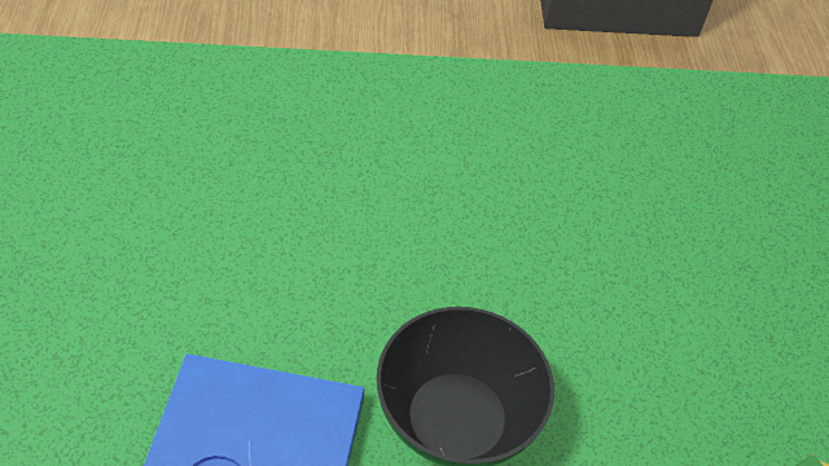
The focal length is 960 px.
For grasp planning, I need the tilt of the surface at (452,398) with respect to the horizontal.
~0 degrees

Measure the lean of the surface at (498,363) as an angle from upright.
~31 degrees

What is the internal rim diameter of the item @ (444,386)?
~8.2 cm

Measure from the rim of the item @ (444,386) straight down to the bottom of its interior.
~3.5 cm

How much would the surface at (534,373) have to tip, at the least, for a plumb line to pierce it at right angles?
~70 degrees

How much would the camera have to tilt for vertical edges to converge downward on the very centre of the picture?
~39 degrees

